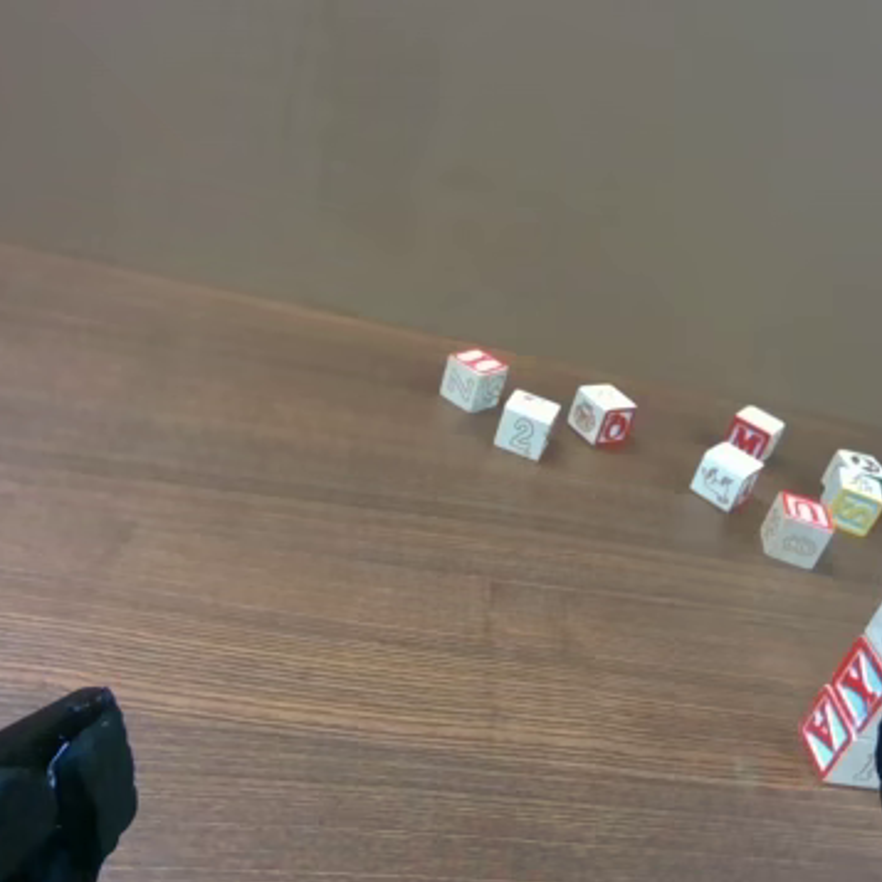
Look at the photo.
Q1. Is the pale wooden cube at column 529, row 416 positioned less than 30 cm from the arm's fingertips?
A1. nope

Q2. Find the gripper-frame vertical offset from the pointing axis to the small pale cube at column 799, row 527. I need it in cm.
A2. down: 17.5 cm

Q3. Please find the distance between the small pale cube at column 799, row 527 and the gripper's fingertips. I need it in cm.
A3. 40.5 cm

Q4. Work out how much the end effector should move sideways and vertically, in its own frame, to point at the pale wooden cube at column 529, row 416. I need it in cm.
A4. right: 0.7 cm and down: 12.6 cm

